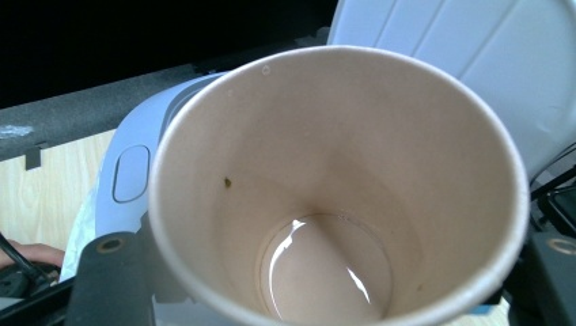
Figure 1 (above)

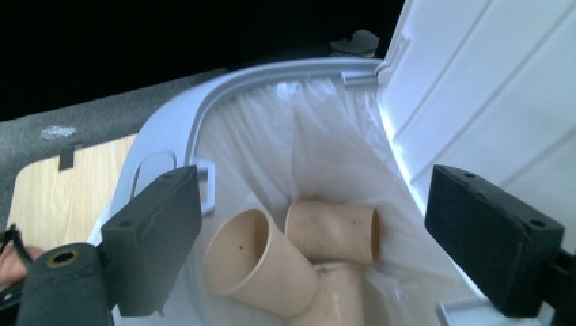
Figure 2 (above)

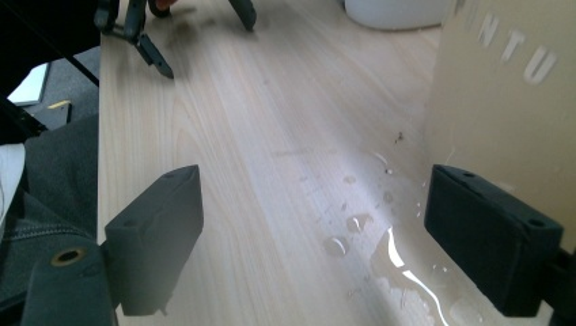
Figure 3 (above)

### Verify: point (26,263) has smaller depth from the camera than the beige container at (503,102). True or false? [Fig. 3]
False.

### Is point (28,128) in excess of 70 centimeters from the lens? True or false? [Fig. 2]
True.

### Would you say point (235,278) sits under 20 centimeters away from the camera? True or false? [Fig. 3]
True.

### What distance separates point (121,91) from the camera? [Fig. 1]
From where the picture was taken, point (121,91) is about 149.9 centimeters away.

